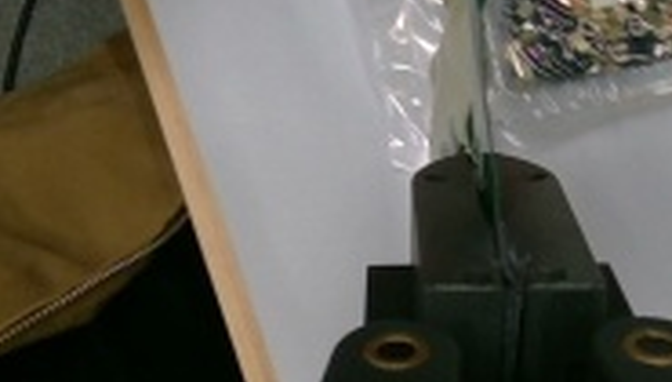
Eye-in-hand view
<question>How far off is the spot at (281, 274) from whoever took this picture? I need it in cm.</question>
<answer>approximately 30.5 cm</answer>
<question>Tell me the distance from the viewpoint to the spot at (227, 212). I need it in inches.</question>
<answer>approximately 12.4 in</answer>
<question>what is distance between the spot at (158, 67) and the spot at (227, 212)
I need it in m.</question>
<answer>approximately 0.074 m</answer>
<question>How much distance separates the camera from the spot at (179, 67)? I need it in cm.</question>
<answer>approximately 33.3 cm</answer>
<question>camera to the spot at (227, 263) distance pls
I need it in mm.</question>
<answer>approximately 312 mm</answer>
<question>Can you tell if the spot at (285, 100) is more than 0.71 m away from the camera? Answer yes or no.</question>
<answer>no</answer>
